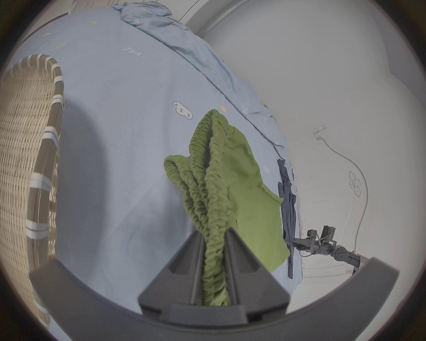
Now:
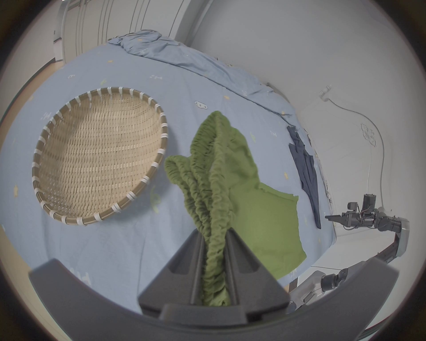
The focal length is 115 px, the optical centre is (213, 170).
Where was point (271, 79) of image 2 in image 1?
[269, 103]
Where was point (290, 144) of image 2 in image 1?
[279, 183]
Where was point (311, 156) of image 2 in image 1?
[294, 196]
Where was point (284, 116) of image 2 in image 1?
[277, 147]
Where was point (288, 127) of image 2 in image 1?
[279, 160]
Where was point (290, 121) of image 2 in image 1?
[281, 154]
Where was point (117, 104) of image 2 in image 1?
out of view
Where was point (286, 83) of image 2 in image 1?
[283, 111]
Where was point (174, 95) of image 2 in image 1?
[143, 82]
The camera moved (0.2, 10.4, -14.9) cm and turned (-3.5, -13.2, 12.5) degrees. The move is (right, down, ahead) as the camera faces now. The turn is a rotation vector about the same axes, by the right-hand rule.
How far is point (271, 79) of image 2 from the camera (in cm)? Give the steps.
In image 1: (269, 103)
Lens distortion: too large to triangulate
Estimated depth ≈ 123.1 cm
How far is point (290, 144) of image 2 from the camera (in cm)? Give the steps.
In image 1: (279, 183)
Lens distortion: too large to triangulate
Estimated depth ≈ 61.3 cm
